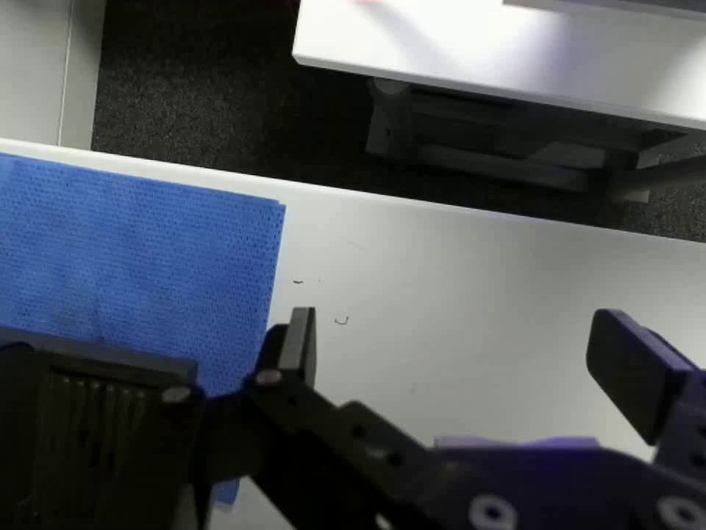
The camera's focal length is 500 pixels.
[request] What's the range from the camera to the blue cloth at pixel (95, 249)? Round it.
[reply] Estimated at 13 inches.
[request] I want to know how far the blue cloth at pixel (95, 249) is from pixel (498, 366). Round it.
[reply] Roughly 11 inches in a straight line.
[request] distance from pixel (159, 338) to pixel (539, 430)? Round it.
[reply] They're about 10 inches apart.
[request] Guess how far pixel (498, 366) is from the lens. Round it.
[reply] That's 12 inches.
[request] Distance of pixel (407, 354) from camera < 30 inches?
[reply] Yes.
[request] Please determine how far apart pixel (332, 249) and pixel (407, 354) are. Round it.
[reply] approx 3 inches
